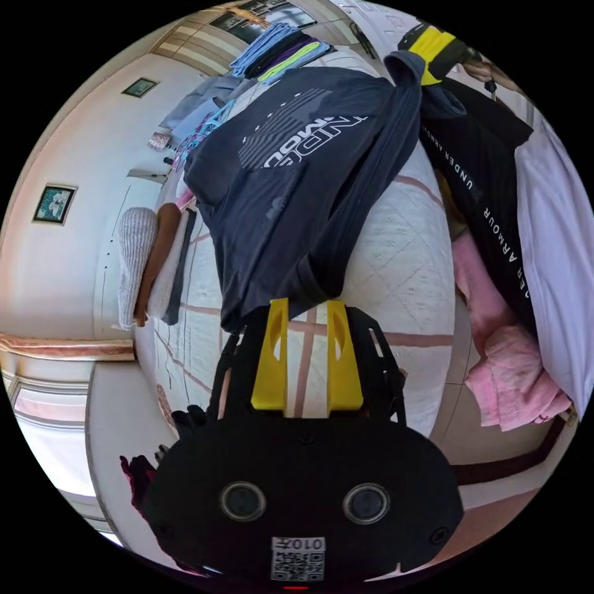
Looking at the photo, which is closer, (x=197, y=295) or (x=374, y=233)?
(x=374, y=233)

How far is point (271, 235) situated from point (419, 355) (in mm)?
313

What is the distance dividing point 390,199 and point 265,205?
24.3cm

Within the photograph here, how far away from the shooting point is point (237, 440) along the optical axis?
45mm

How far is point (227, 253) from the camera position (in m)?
0.373

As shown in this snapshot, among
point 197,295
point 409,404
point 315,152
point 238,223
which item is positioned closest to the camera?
point 409,404

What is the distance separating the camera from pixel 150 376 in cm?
97.2

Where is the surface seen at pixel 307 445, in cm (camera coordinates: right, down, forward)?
(0.3, 4.6, 4.5)

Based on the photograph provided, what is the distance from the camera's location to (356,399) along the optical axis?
6.3cm

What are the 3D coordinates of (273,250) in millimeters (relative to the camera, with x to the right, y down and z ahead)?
(-45, -95, 306)

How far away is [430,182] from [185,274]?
746 mm

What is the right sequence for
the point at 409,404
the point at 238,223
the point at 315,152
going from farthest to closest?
1. the point at 238,223
2. the point at 315,152
3. the point at 409,404

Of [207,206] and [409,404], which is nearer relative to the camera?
[409,404]

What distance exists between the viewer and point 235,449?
0.138 ft

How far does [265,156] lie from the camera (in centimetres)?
34.0

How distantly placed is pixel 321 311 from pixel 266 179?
33.0 cm

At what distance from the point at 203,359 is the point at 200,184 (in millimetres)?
627

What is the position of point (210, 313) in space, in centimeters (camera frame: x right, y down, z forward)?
(-24.1, 2.8, 43.7)

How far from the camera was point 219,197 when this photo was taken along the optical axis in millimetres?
448

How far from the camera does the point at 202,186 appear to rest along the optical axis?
1.661ft

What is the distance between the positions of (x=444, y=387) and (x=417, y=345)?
109 millimetres

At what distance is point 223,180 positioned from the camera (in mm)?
446

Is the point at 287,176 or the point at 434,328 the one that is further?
the point at 287,176
